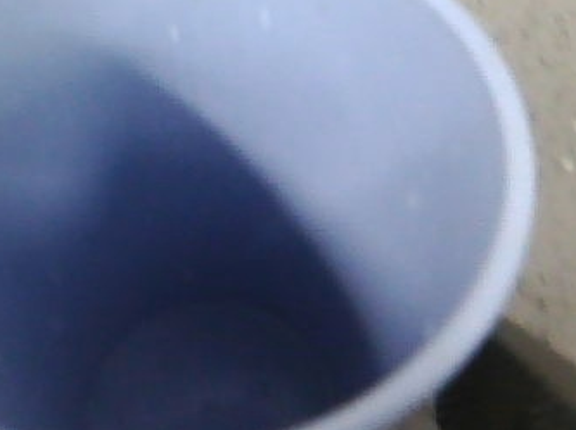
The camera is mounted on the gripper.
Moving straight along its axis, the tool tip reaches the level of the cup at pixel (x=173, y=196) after 5.2 cm.
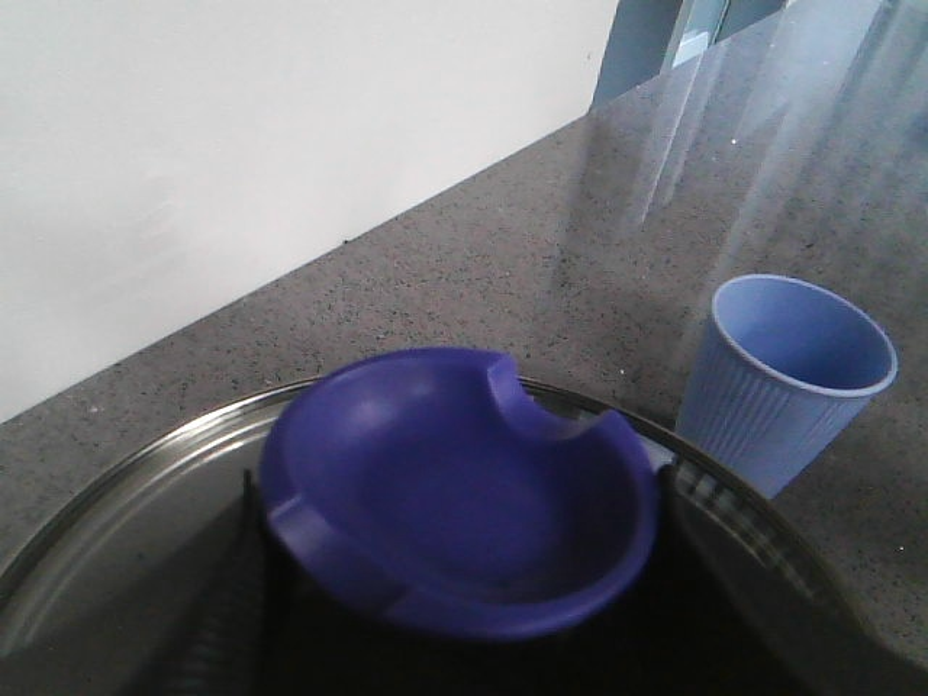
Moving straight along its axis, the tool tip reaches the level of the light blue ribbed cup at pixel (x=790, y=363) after 23.1 cm.
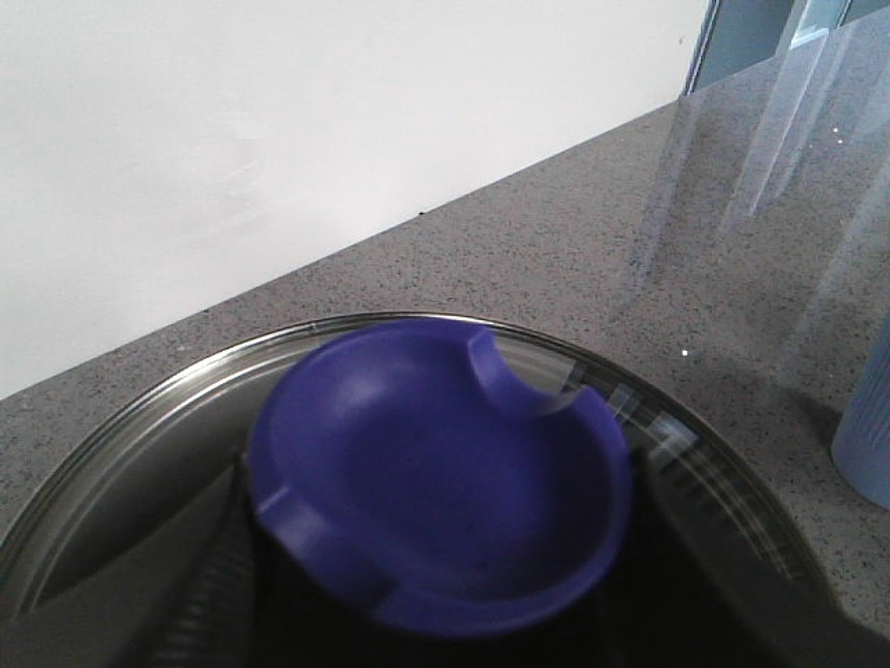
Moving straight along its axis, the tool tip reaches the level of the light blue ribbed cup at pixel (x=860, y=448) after 18.7 cm.
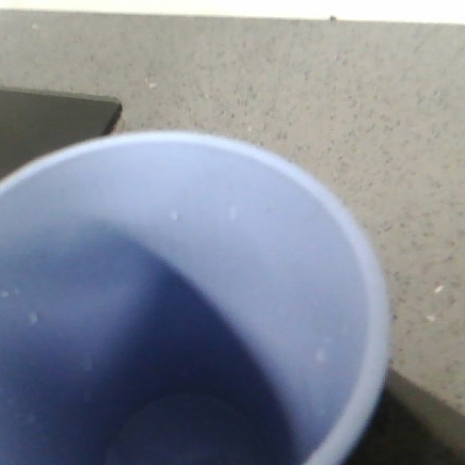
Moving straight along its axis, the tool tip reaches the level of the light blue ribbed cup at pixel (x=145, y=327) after 3.0 cm.
